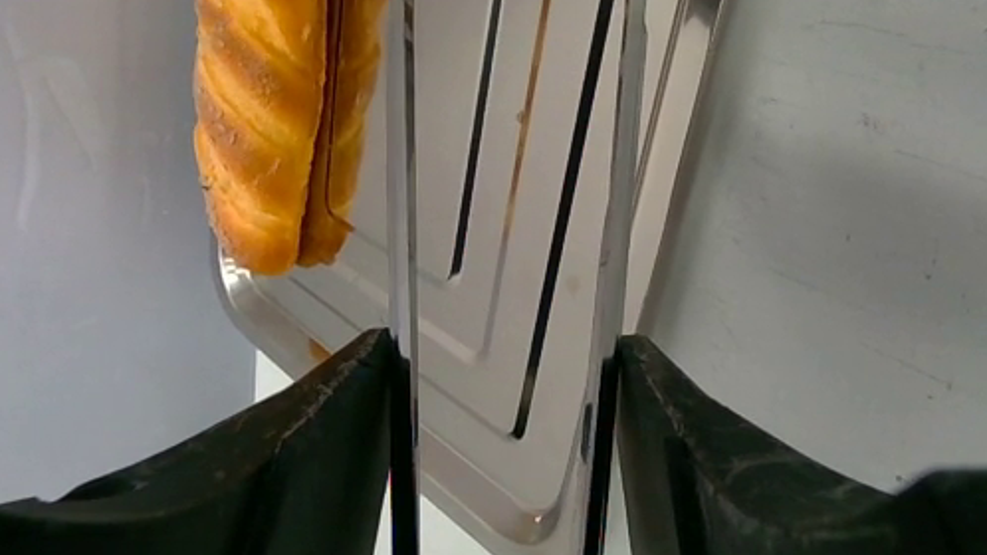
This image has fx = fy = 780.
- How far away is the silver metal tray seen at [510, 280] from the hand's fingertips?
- 13 centimetres
